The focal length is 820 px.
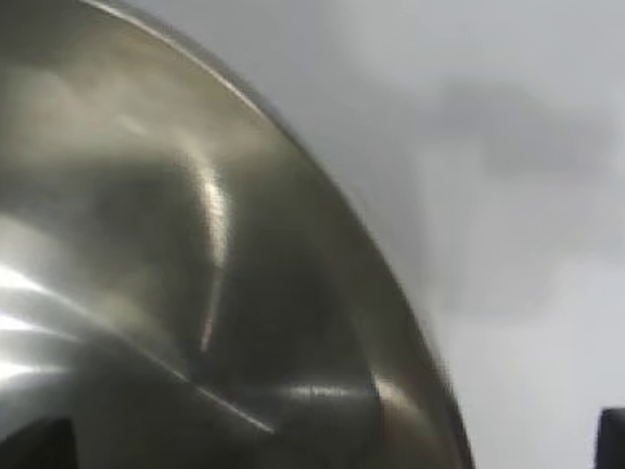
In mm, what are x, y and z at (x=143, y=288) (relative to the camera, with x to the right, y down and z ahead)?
(-49, 16, 241)

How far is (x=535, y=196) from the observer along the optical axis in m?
0.214

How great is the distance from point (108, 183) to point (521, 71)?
11.5cm

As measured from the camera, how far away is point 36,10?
0.568ft

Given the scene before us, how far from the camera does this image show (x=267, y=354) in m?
0.235

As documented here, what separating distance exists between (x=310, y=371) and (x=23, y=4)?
0.119 m

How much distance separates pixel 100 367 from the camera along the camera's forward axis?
245 mm

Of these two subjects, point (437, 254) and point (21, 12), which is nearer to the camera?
point (21, 12)

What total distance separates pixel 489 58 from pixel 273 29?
6.1 cm

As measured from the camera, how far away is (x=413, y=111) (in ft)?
0.731

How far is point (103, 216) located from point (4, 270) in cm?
3.3

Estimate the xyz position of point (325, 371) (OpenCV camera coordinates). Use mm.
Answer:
(4, 38, 228)

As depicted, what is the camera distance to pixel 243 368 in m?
0.237

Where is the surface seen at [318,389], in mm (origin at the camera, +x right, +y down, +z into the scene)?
(2, 43, 229)

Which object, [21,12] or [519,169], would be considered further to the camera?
[519,169]

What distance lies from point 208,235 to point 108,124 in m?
0.040

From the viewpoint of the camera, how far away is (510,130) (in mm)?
215

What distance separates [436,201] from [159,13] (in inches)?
3.90

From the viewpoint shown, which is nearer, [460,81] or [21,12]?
[21,12]

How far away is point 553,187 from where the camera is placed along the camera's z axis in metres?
0.212

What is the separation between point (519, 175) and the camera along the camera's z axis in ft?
0.704
